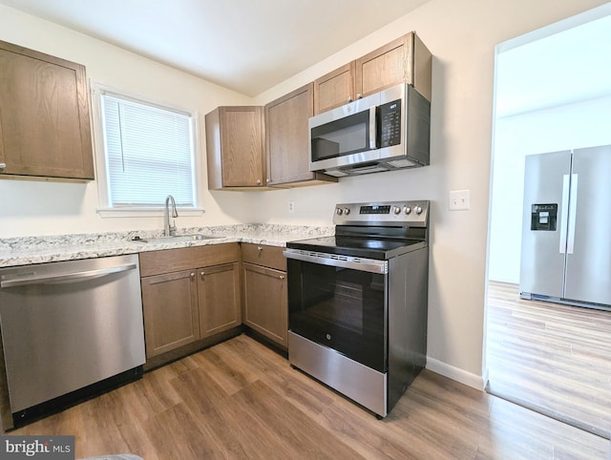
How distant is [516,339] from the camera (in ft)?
7.22

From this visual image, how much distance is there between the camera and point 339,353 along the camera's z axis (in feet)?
5.09

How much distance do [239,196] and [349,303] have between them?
204cm

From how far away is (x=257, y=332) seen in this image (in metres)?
2.28

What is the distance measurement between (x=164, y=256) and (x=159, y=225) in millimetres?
708

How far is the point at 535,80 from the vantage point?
8.76 ft

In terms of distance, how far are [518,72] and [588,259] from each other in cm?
220

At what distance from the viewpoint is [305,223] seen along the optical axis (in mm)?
2588

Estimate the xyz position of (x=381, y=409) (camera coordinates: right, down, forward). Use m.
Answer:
(0.41, 0.97, 1.36)

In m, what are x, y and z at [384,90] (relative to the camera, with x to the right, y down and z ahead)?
(0.48, -0.85, 1.54)

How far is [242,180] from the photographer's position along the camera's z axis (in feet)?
8.32

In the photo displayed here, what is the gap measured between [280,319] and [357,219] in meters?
1.01

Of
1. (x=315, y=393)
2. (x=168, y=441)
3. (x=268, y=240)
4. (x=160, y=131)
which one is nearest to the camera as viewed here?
(x=168, y=441)

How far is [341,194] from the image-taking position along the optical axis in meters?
2.27

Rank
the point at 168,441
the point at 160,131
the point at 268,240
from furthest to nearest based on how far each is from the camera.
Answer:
the point at 160,131, the point at 268,240, the point at 168,441

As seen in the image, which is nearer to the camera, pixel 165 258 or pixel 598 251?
pixel 165 258

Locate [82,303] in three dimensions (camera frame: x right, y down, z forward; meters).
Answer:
(-1.34, 0.44, 1.52)

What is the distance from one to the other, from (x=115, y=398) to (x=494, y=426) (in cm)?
218

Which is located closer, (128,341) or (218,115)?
(128,341)

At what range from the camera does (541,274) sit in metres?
3.13

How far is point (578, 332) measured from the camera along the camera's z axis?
230 cm

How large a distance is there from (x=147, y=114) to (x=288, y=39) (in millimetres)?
1440
